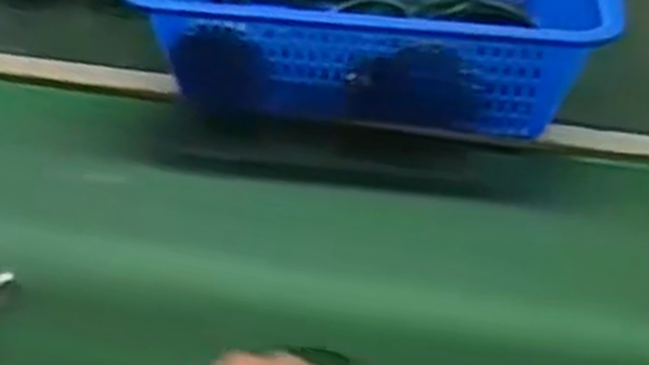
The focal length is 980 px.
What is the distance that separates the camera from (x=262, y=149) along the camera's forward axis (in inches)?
34.29

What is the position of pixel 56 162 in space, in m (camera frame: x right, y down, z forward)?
(-0.241, -0.018, 0.868)

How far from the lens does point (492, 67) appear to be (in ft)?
2.48

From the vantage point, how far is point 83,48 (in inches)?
36.26

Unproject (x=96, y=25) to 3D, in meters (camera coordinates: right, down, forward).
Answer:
(-0.224, -0.154, 0.949)

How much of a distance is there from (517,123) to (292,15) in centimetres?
20.3

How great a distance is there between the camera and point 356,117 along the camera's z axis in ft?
2.63

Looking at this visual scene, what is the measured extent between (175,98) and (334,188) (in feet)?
0.57

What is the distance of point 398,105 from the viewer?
78.7cm

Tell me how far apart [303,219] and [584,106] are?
50.9cm

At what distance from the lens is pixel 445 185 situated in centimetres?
90.8

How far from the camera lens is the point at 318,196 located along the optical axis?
3.033ft

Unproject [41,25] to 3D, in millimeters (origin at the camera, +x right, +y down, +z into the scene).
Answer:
(-274, -152, 937)

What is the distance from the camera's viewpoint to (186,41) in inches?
30.90

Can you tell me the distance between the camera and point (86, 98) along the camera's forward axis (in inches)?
33.62

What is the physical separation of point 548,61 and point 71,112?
1.337 feet

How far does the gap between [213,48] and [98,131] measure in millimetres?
153

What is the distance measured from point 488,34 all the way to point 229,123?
0.24m
